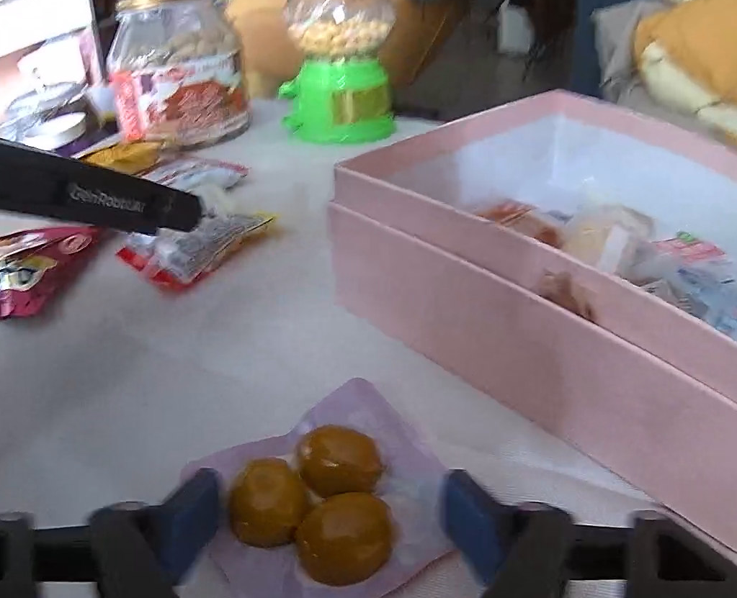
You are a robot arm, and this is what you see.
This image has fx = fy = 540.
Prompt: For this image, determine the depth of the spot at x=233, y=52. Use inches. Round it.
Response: 16

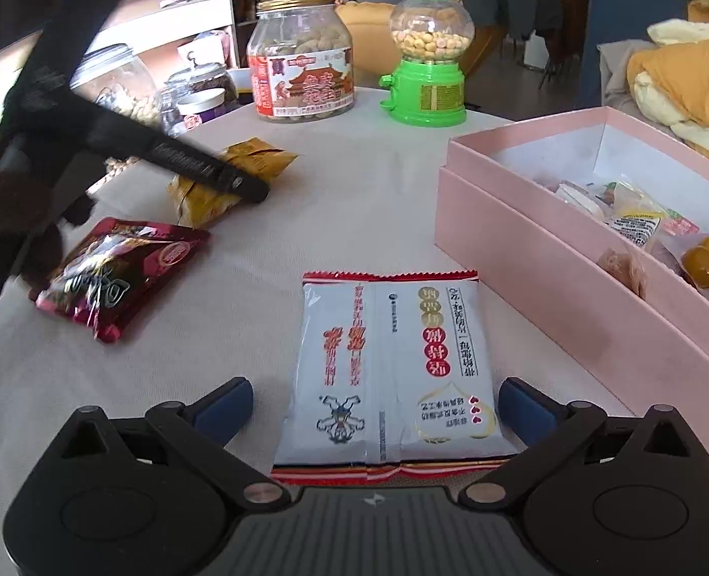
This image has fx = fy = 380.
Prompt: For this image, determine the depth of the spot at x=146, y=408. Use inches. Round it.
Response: 6

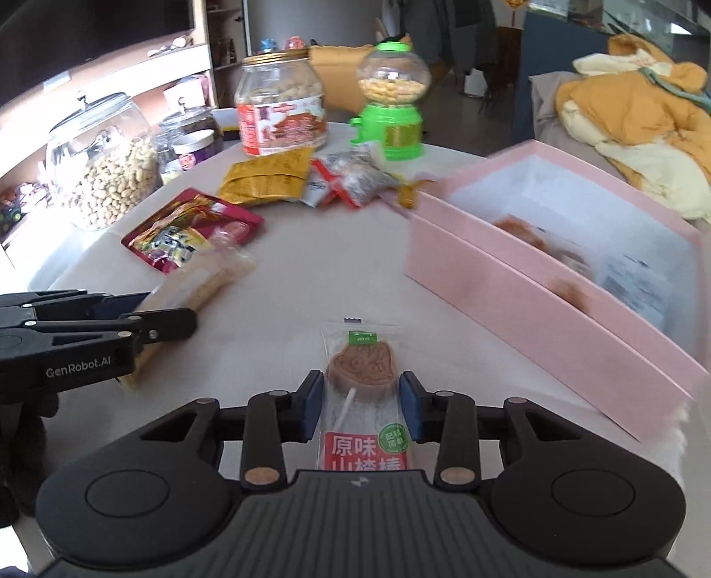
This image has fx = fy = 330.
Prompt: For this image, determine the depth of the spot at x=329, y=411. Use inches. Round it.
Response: 5

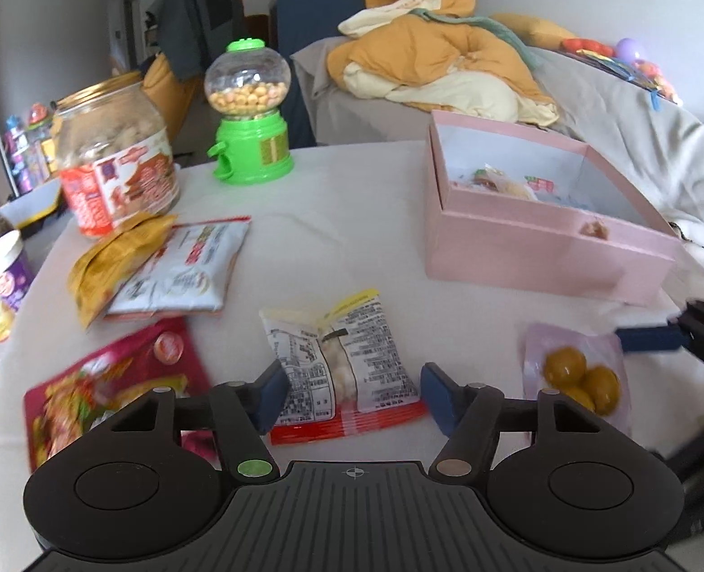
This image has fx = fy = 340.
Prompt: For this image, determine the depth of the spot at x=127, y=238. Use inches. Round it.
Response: 7

